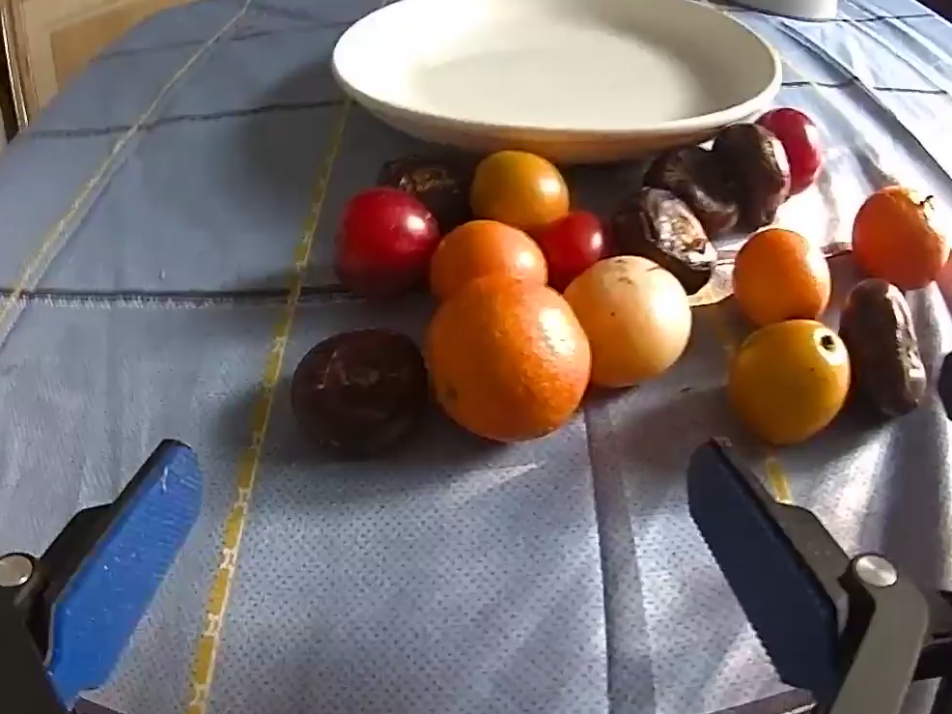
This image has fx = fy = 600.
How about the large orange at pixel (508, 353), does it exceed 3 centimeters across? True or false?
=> True.
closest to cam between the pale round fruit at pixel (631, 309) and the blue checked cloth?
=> blue checked cloth
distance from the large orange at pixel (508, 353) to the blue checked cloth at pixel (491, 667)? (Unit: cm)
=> 7.8
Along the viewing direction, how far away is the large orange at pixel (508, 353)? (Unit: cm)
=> 14.4
